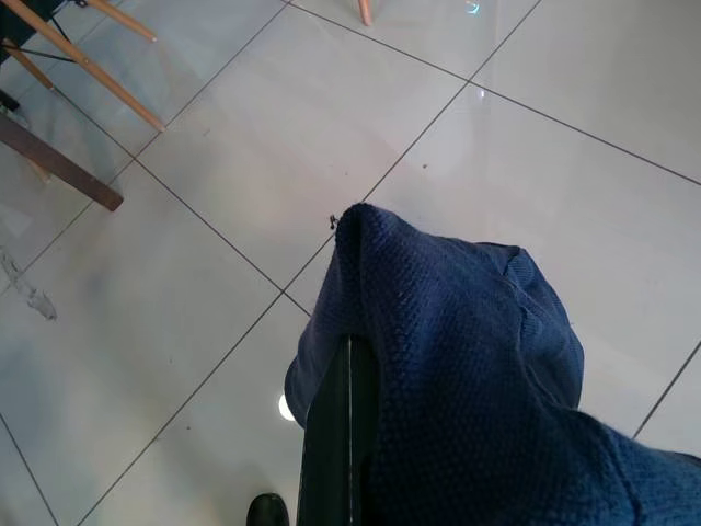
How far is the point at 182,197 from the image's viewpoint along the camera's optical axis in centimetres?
104.5

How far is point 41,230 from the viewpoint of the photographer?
112.9cm

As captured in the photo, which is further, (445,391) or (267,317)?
(267,317)

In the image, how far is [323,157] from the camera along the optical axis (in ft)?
3.230

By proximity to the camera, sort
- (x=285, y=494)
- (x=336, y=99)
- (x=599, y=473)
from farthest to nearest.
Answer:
(x=336, y=99)
(x=285, y=494)
(x=599, y=473)

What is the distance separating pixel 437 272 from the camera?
0.293 feet

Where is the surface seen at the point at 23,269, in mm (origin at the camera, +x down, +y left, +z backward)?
(33, 804, -1095)

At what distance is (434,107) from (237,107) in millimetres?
487

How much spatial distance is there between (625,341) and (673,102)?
478 mm

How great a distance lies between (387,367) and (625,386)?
752mm

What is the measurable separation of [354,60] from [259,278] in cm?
57.3

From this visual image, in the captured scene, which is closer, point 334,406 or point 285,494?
point 334,406

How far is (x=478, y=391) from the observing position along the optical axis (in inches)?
2.88

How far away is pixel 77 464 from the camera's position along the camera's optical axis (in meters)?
0.857

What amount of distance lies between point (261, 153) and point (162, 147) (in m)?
0.286

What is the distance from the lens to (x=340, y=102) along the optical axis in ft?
3.389

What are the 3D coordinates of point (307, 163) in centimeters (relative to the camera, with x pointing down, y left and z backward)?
(-20.3, 9.6, -98.9)

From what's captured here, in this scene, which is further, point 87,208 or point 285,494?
point 87,208

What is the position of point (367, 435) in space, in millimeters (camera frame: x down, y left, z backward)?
(28, -3, -70)

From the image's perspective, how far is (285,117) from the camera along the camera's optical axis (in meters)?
1.057

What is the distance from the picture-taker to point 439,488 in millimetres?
64

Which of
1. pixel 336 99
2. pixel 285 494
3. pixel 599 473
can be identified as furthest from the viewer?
pixel 336 99

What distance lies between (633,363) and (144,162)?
1123 millimetres
